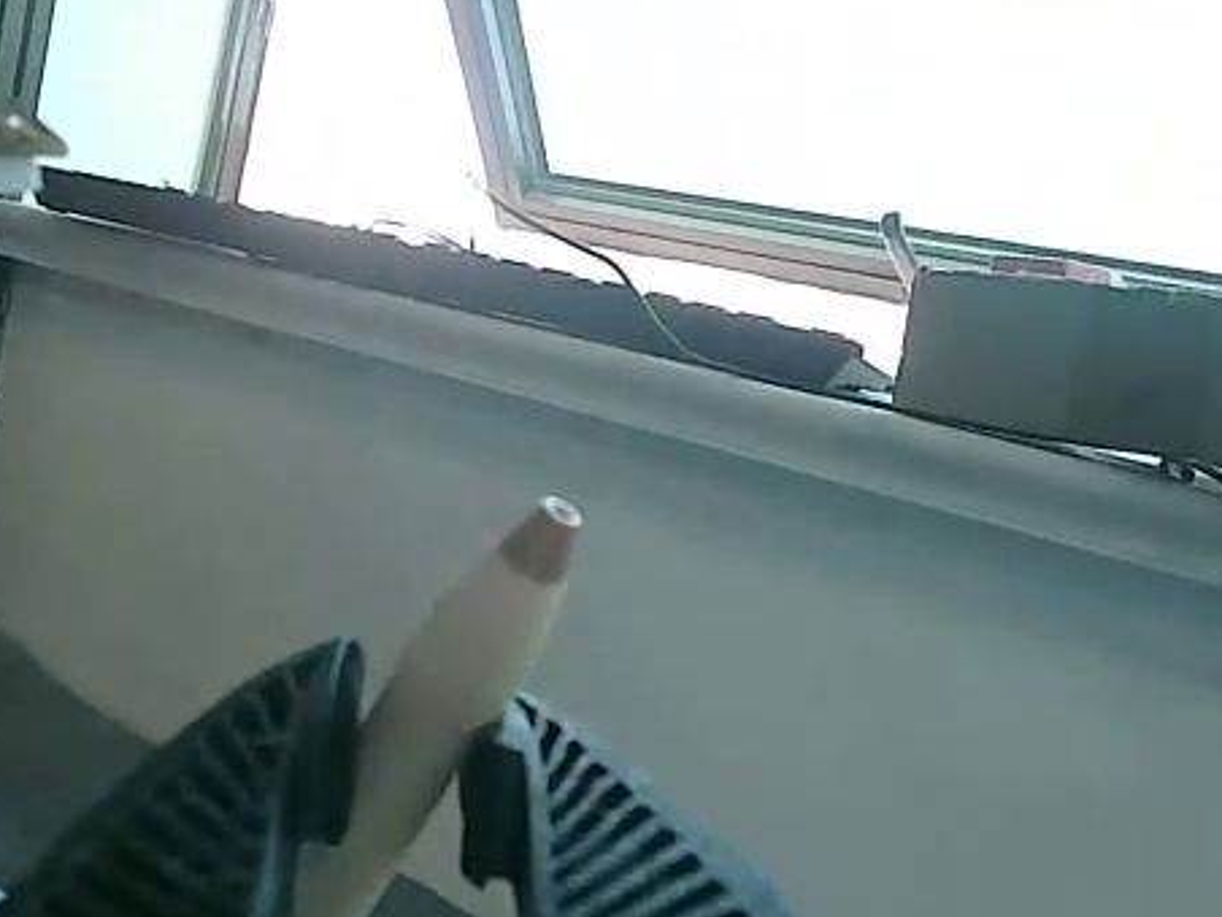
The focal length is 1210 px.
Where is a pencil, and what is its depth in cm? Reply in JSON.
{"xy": [460, 637], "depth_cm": 12.1}
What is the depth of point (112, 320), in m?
0.68
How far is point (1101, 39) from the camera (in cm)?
69.6
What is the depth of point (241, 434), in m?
0.63
